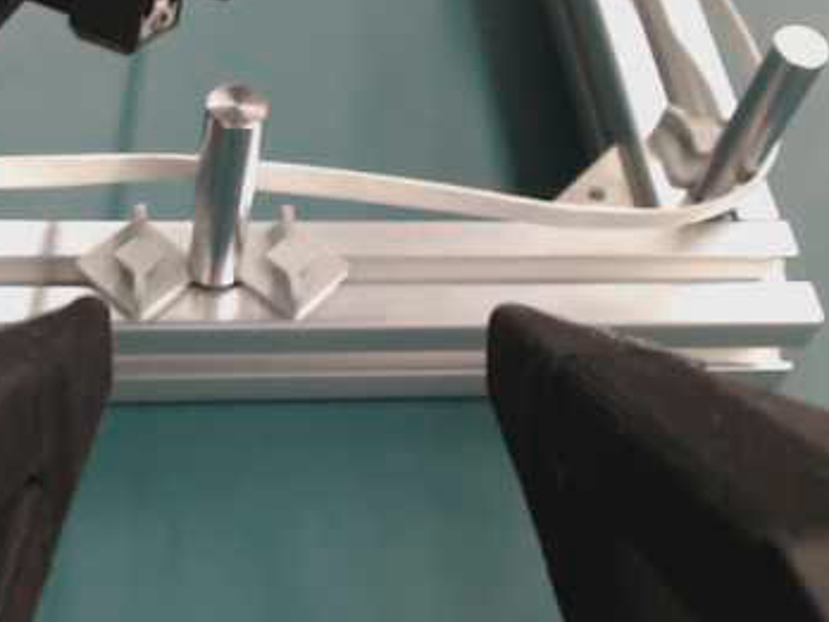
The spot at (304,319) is 30 mm above the table.
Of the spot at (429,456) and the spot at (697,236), the spot at (697,236) is higher.
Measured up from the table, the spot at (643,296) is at 28 mm.
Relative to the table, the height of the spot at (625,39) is 27 mm.
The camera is 292 mm above the table.
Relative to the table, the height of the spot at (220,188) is 64 mm.
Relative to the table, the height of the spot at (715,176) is 40 mm.
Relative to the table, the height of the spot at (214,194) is 61 mm.
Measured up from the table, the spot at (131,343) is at 25 mm.
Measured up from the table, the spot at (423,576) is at 0 mm.
